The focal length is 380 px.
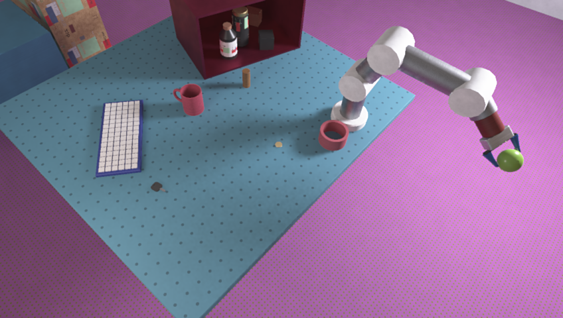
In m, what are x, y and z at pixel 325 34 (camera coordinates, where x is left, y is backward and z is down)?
(-0.323, -2.775, -0.910)

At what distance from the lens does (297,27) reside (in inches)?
58.57

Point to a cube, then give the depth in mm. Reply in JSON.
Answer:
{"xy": [265, 40], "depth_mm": 1479}

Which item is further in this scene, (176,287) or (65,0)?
(65,0)

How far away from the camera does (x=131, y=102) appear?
130.3cm

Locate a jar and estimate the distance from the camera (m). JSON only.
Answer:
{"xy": [241, 25], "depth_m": 1.435}

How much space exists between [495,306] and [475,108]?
1136mm

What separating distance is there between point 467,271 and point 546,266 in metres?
0.401

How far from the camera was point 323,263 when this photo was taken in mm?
1764

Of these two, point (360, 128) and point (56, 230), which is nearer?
point (360, 128)

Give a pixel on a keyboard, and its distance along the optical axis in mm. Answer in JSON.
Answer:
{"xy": [120, 138], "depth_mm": 1213}

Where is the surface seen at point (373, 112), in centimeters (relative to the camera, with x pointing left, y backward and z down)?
(-33.0, -136.2, -16.6)

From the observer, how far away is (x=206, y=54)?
1.481m

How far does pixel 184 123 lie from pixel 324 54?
63.7cm

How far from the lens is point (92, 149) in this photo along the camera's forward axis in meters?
1.200

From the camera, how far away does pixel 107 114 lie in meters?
1.266

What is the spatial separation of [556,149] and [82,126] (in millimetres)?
2497

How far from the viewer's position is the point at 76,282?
165.0cm

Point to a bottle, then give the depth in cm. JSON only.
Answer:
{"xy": [228, 42], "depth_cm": 140.5}

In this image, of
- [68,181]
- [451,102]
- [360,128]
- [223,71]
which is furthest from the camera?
[223,71]

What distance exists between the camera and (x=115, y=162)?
115.6 cm
